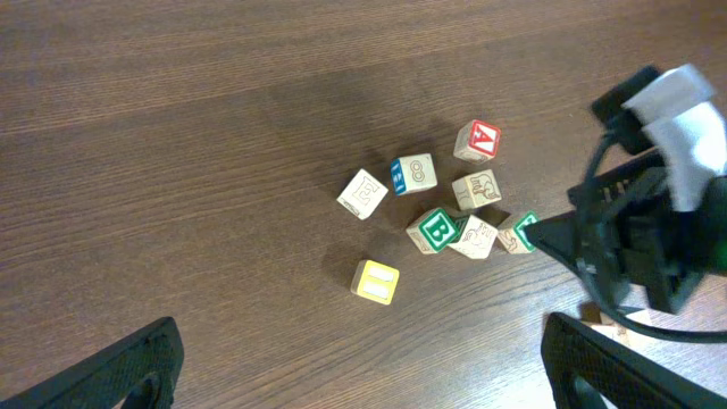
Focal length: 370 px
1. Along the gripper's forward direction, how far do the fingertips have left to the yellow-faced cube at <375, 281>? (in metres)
0.18 m.
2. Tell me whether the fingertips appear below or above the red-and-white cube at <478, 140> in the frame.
Below.
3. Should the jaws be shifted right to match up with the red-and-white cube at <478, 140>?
Yes.
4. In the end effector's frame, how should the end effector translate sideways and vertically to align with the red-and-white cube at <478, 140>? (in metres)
Right: 0.11 m, down: 0.03 m.
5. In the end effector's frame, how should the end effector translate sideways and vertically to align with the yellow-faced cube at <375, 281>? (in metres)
Right: 0.01 m, down: 0.12 m.
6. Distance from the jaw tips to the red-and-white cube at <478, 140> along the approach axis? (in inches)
11 in.
